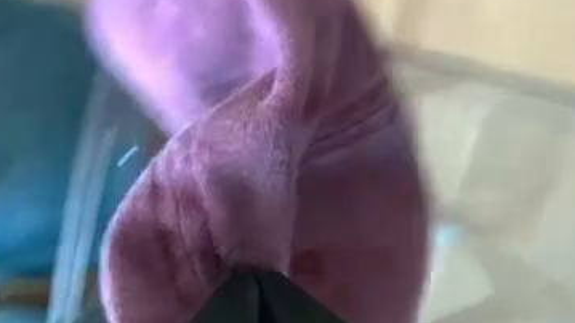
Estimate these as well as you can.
Query: Can you tell how far the maroon cap seen at (260, 187) is from the camera (centimetres)? Answer in a sentence.
Result: From where the picture was taken, the maroon cap seen at (260, 187) is about 10.7 cm away.
Query: Depth reading at the point at (436, 18) (centimetres)? Answer in a sentence.
Result: The depth at the point at (436, 18) is 25.8 cm.
Query: What distance is the point at (29, 13) from the camera at (centimetres)? Answer in a sentence.
Result: The camera sees the point at (29, 13) at a depth of 24.1 cm.
Query: Say which is more distant from the camera: the point at (494, 123) or the point at (183, 283). Answer in a sentence.
Result: Between the point at (494, 123) and the point at (183, 283), the more distant from the lens is the point at (494, 123).
Query: From this vantage point, how far off is the point at (61, 104) (centimetres)? Answer in a sentence.
Result: From the look of it, the point at (61, 104) is 23.0 cm from the camera.
